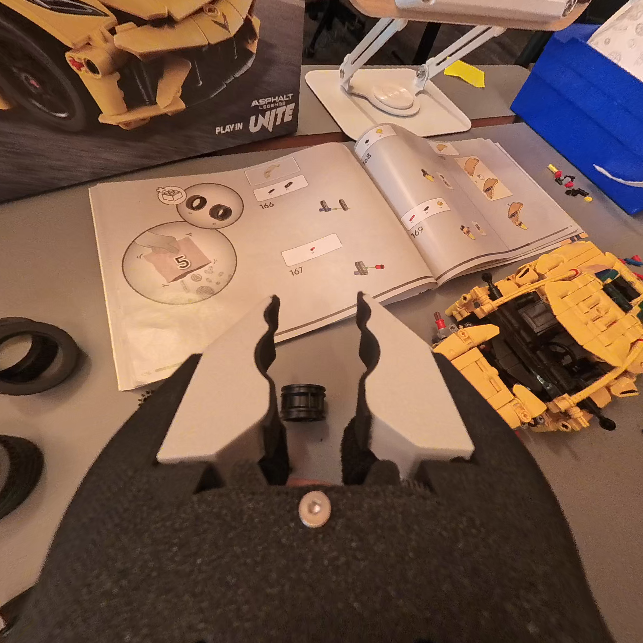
What's the distance from my viewpoint to the open instruction booklet at x=278, y=250?
About 24 cm

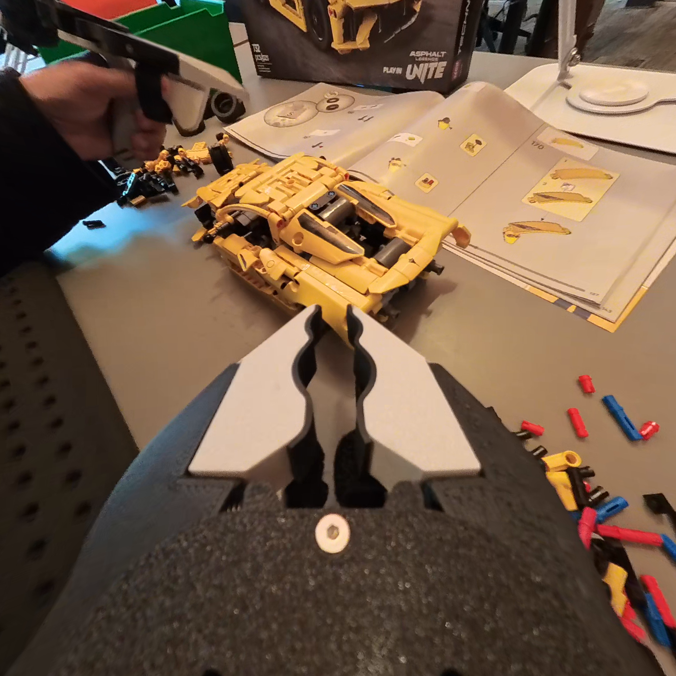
What's the distance from my viewpoint to the car at x=321, y=227?
About 18 cm

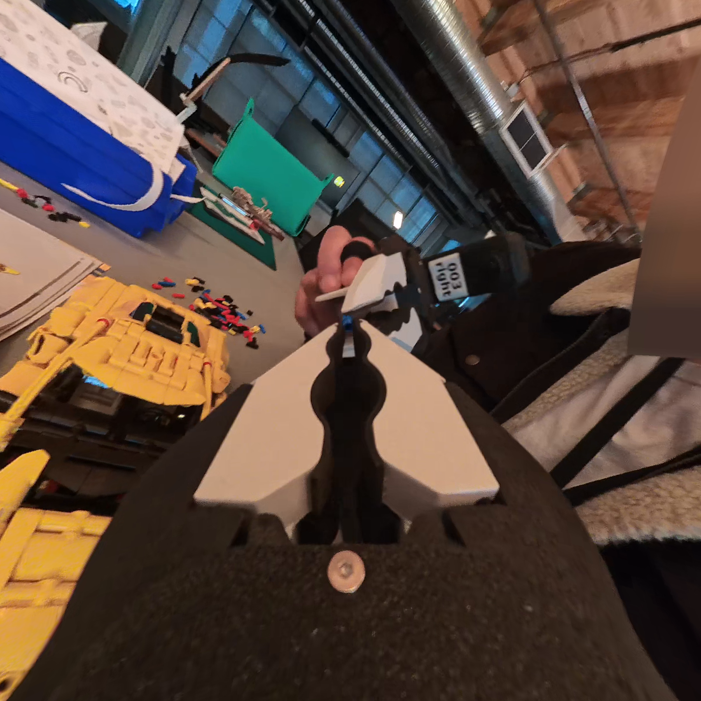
What's the distance from my viewpoint to point x=492, y=286?
About 26 cm

